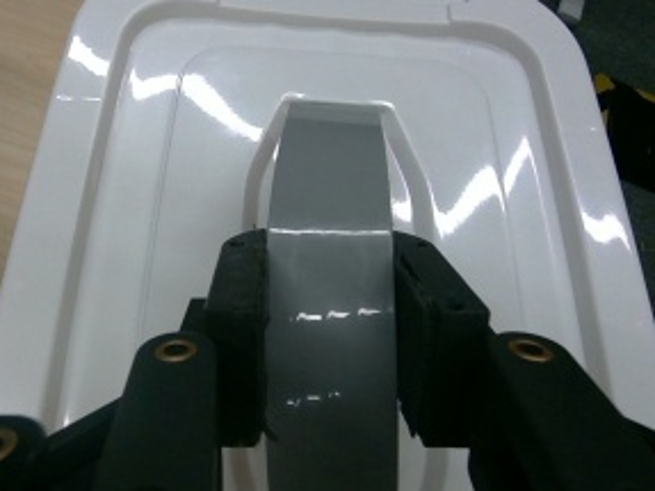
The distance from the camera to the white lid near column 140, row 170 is 16.6cm.
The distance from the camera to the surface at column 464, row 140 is 18.3cm.
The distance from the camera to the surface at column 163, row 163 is 16.8cm.
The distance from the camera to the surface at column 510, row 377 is 6.7cm.
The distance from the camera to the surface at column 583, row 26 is 157.0cm.
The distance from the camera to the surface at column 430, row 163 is 17.9cm.
